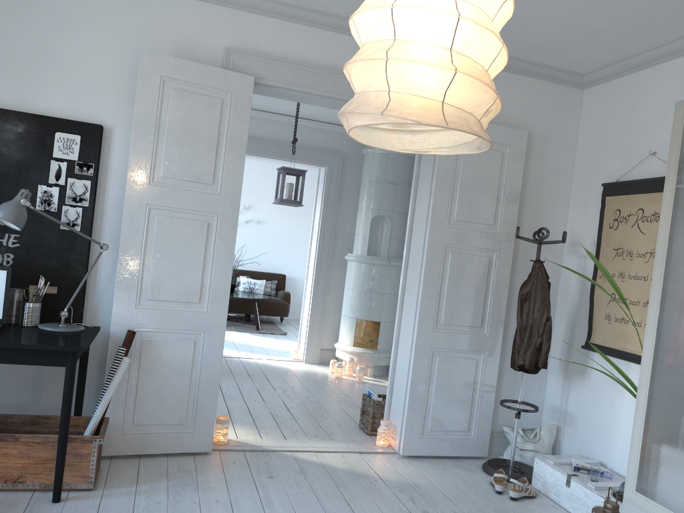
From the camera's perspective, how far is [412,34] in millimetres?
1109

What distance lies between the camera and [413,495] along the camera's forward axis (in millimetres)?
3419

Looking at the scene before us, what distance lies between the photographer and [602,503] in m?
3.21

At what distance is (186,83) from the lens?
3449mm

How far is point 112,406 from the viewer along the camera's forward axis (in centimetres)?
340

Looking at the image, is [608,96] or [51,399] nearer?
[51,399]

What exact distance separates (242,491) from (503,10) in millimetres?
2785

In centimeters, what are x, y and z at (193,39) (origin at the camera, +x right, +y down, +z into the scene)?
(-90, -138, 357)

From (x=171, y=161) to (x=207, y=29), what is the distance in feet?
2.84

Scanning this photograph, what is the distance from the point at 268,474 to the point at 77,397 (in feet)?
3.81

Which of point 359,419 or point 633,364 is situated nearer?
point 633,364

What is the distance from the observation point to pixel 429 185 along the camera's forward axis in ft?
13.4

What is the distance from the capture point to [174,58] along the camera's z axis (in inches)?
134

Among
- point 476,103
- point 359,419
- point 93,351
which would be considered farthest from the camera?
point 359,419

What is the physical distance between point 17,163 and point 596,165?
12.1 feet

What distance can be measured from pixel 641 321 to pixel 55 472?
10.9 feet

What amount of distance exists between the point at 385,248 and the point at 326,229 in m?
0.77

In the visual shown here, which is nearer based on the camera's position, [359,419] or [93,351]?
[93,351]

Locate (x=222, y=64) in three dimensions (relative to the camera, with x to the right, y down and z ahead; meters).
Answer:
(-0.73, -1.24, 3.63)

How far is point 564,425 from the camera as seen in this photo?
13.7 ft

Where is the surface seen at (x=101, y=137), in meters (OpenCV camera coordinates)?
(-1.39, -0.75, 3.41)

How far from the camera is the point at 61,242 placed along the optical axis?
3378 mm

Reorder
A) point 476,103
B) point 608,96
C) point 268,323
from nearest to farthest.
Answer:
point 476,103
point 608,96
point 268,323
